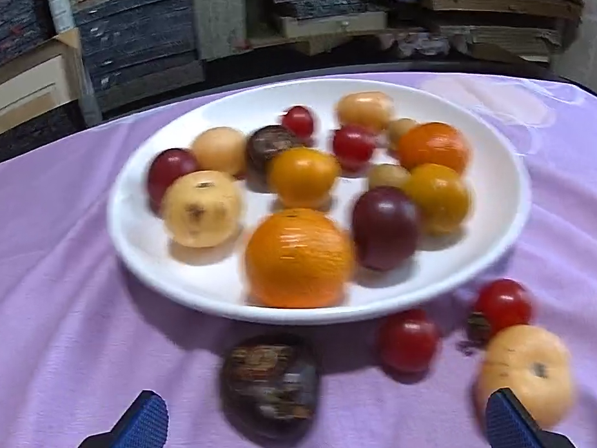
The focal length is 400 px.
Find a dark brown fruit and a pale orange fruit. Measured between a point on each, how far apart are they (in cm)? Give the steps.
Dark brown fruit: pixel (269, 382), depth ≈ 14.7 cm
Pale orange fruit: pixel (526, 374), depth ≈ 13.4 cm
Offset across the image ≈ 9.8 cm
Depth offset = 14.7 − 13.4 = 1.3 cm
Distance = √(offset across the image² + depth offset²) = √(9.8² + 1.3²) = 9.9 cm
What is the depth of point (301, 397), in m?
0.14
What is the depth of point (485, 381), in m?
0.14
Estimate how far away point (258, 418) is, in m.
0.14
